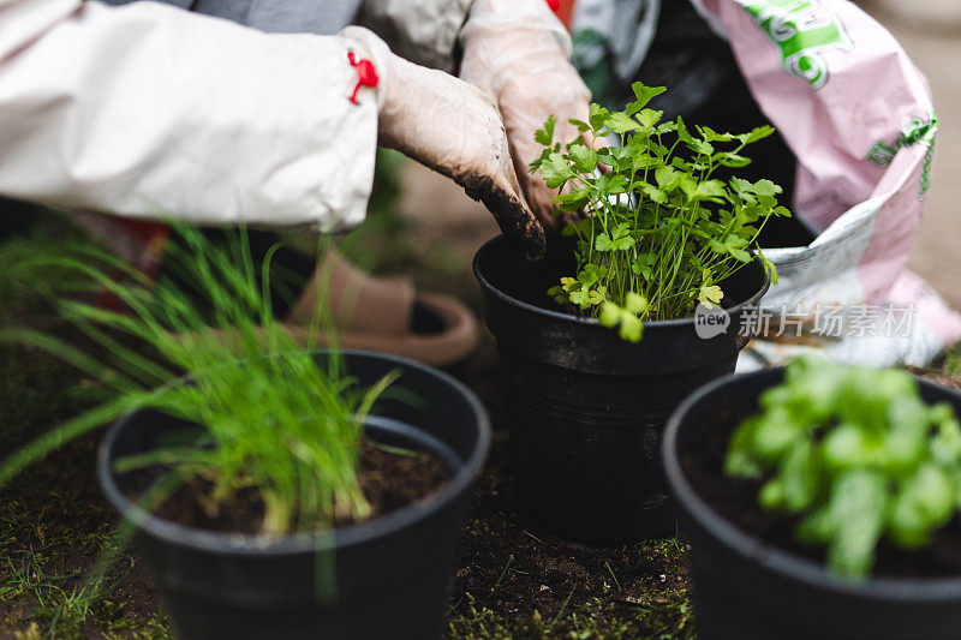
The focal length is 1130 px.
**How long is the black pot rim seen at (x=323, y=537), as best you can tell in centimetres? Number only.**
16.8

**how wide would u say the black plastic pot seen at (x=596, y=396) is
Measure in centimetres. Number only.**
19.2

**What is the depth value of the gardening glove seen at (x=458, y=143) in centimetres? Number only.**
69.7

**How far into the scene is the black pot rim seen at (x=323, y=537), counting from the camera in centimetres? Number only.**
51.3

